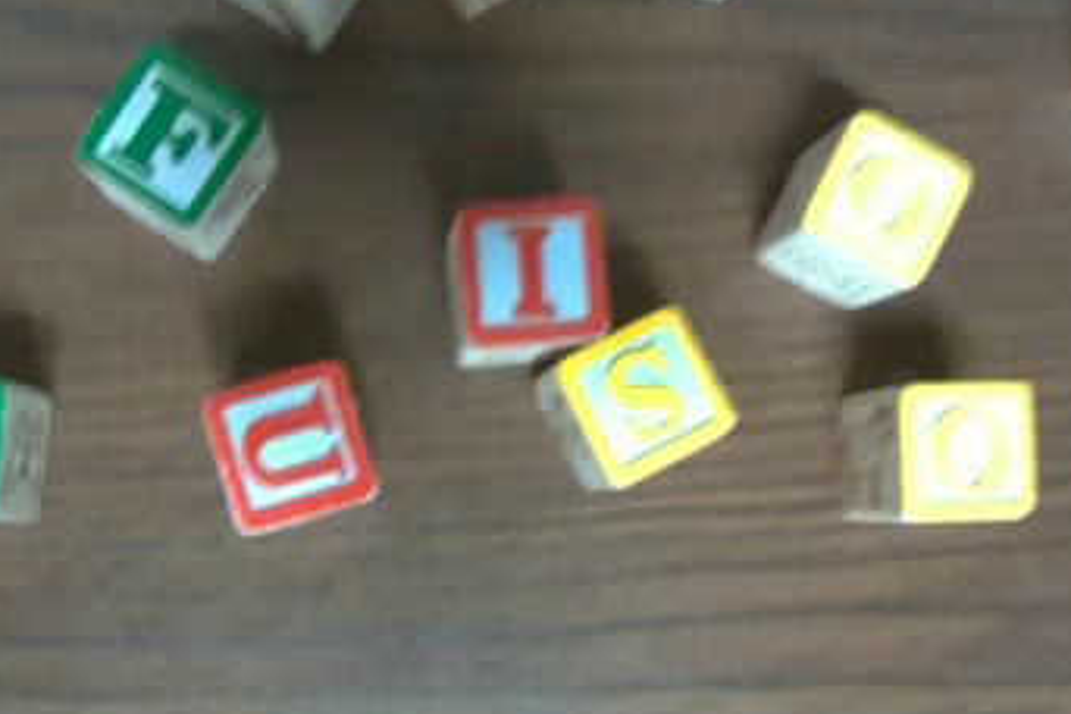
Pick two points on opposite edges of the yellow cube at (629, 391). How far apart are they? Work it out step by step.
Actual size ≈ 2.9 cm
Endpoints: (605, 344), (668, 466)
Size in pixels = √((668 - 605)² + (466 - 344)²) = 137 px
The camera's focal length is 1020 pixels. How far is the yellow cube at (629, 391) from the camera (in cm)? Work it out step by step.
Depth = focal length · actual size / size in pixels = 1020 · 2.9 / 137 = 21.6 cm
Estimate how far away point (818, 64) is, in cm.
25.0
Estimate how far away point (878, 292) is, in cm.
23.0
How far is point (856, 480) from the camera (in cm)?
24.0
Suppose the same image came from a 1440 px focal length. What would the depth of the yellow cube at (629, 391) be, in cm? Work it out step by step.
Depth = focal length · actual size / size in pixels = 1440 · 2.9 / 137 = 30.5 cm
